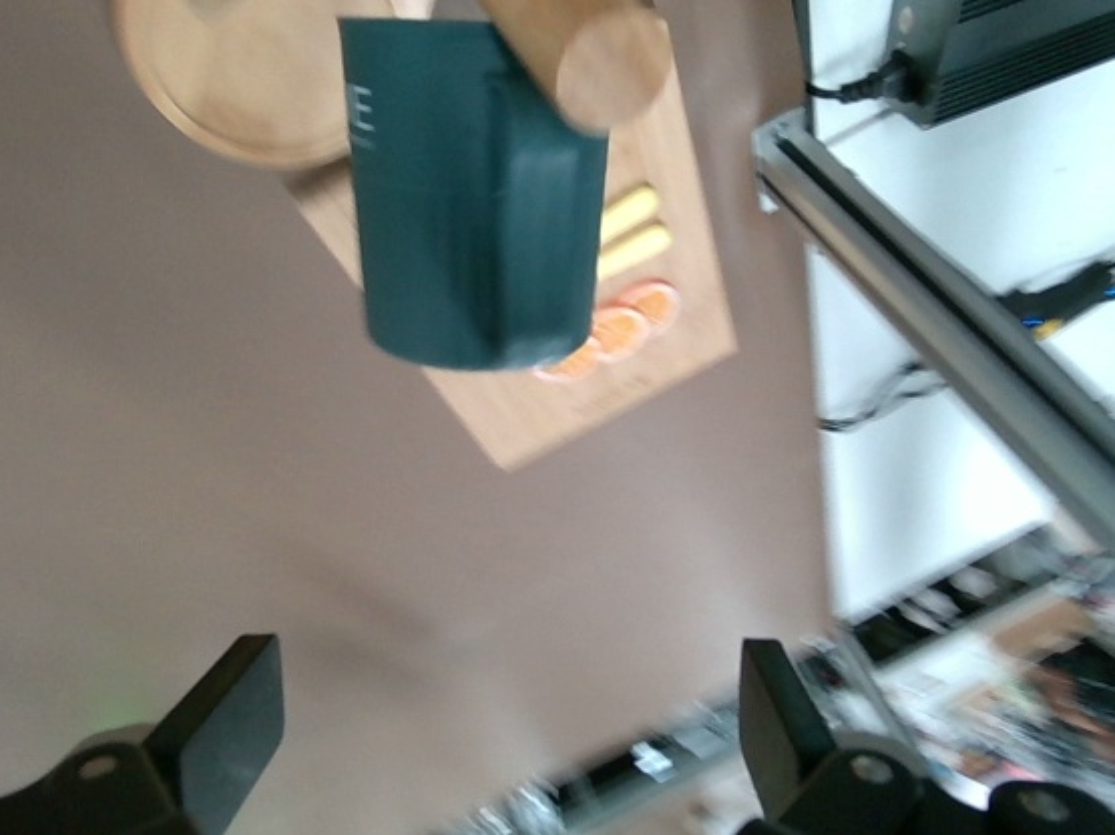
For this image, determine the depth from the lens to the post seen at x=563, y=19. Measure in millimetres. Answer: 143 mm
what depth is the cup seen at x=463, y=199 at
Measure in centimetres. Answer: 18.6 cm
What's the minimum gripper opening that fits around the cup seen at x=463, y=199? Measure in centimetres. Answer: 6.3 cm
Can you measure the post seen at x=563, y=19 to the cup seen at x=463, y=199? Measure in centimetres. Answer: 5.4 cm
